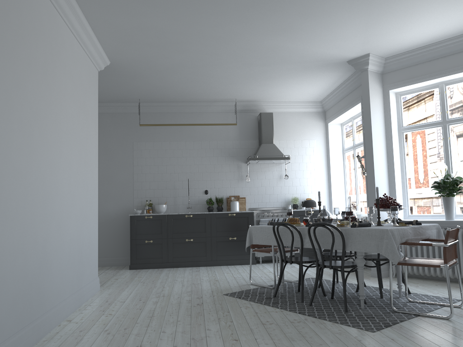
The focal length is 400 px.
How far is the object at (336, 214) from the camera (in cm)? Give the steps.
Endpoints: (336, 207), (337, 224)
True size ≈ 21.8 cm
Size in the image = sqrt((337 - 336)^2 + (224 - 207)^2) = 17 px
Distance = focal length * true size / size in the image = 400 * 21.8 / 17 = 512.9 cm
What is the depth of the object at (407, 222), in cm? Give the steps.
Endpoints: (396, 222), (421, 223)
True size ≈ 27.6 cm
Size in the image = sqrt((421 - 396)^2 + (223 - 222)^2) = 25 px
Distance = focal length * true size / size in the image = 400 * 27.6 / 25 = 441.6 cm
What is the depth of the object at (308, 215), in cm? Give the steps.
Endpoints: (308, 207), (309, 222)
True size ≈ 18.6 cm
Size in the image = sqrt((309 - 308)^2 + (222 - 207)^2) = 15 px
Distance = focal length * true size / size in the image = 400 * 18.6 / 15 = 496.0 cm
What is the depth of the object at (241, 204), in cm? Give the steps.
Endpoints: (226, 203), (246, 203)
True size ≈ 40.9 cm
Size in the image = 246 - 226 = 20 px
Distance = focal length * true size / size in the image = 400 * 40.9 / 20 = 818.0 cm
